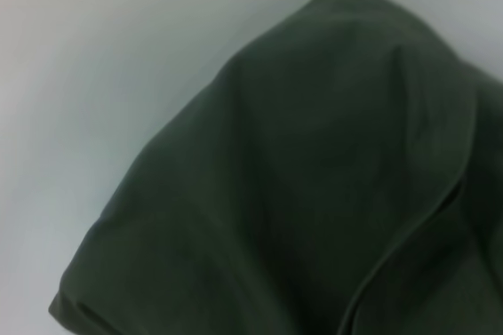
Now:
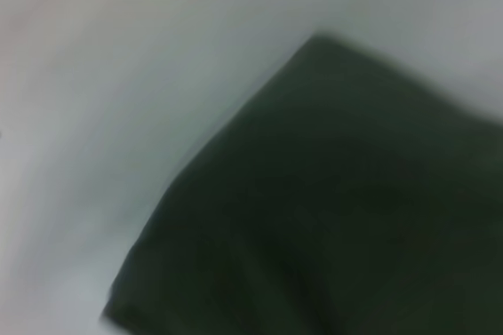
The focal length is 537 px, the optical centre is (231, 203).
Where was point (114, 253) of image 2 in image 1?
[80, 225]
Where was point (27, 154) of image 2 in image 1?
out of view
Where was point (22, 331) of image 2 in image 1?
out of view
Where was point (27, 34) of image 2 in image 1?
out of view
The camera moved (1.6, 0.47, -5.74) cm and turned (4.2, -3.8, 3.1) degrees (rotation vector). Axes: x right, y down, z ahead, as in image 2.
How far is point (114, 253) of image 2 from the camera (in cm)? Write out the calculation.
In image 1: (80, 225)
Lens distortion: small
Corrected for the turn = (80, 225) rotated by (-4.2, 3.8, -3.1) degrees = (119, 271)
Disparity in y = 271 - 253 = 18 px
Pixels from centre = 271 - 203 = 68 px
Depth = (focal length · move down - pixels from centre · move ahead) / disparity = (537 · 0.47 - 68 · (-5.74)) / 18 = (252.39 - (-390.32)) / 18 = 642.71 / 18 = 35.7 cm
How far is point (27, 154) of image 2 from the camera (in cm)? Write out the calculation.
In image 1: out of view, so can't triangulate
Depth by eye ≈ 39.4 cm
